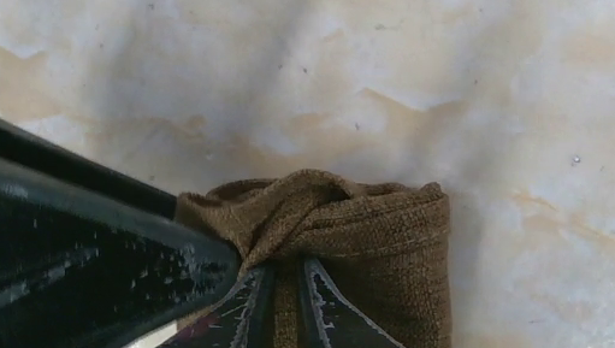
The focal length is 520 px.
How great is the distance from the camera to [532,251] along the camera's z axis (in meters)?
0.137

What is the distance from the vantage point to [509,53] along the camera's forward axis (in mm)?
137

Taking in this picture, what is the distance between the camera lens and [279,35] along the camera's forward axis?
0.520ft

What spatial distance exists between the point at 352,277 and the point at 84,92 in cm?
11.9

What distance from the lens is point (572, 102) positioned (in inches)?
5.20

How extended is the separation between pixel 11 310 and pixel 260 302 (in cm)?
5.2

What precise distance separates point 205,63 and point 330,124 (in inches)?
1.84

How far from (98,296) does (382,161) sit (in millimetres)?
83

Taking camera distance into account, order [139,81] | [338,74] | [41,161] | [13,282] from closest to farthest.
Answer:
1. [13,282]
2. [41,161]
3. [338,74]
4. [139,81]

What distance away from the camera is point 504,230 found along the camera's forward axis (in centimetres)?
13.9

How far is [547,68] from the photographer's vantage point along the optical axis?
0.439 feet

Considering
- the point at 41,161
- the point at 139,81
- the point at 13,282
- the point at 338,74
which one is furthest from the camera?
the point at 139,81

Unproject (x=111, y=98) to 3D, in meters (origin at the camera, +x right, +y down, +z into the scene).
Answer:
(-0.069, -0.026, 0.181)

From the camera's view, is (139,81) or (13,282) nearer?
(13,282)

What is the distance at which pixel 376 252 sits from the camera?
0.432ft

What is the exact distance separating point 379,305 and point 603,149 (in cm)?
6.8

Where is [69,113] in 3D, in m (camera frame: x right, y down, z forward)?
(-0.087, -0.022, 0.188)

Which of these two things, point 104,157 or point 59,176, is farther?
point 104,157

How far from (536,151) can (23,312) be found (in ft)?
0.416

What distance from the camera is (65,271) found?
0.109 meters

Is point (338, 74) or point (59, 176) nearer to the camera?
point (59, 176)

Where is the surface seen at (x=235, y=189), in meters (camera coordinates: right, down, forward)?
(-0.023, 0.005, 0.162)

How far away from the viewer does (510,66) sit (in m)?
0.136
